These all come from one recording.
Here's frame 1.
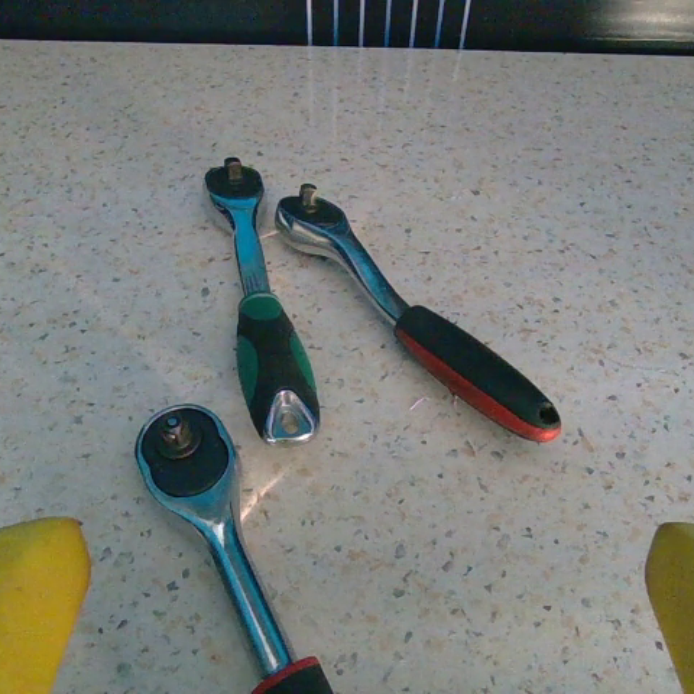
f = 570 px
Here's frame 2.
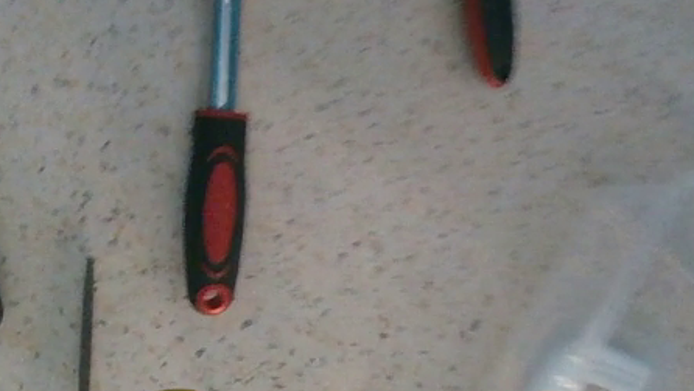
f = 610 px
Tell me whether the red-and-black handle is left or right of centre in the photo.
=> left
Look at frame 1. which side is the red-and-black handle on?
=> right
